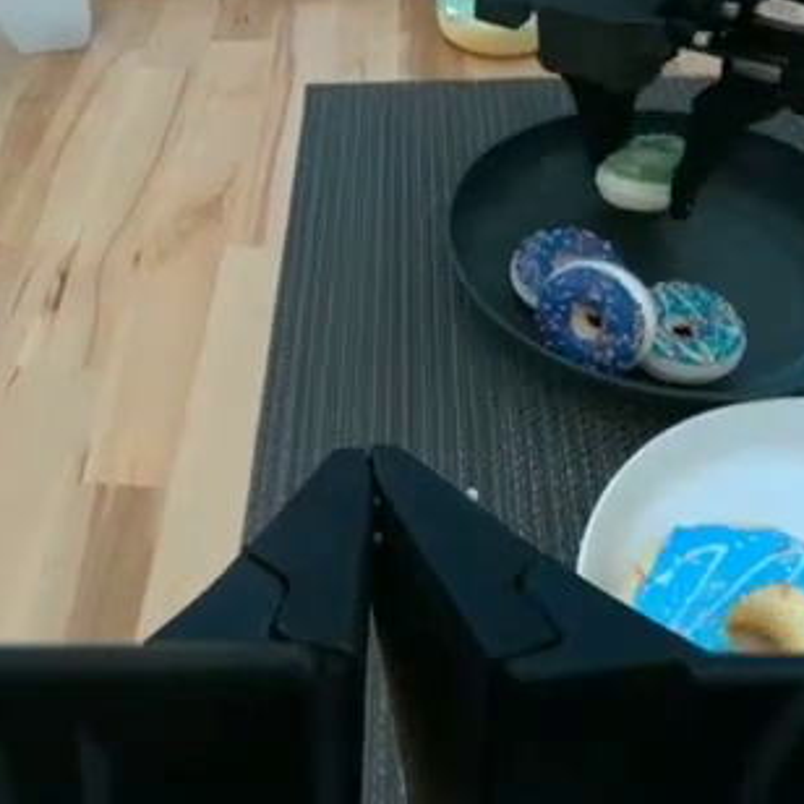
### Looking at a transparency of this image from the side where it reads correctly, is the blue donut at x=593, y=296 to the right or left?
right

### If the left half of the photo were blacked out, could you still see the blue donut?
yes

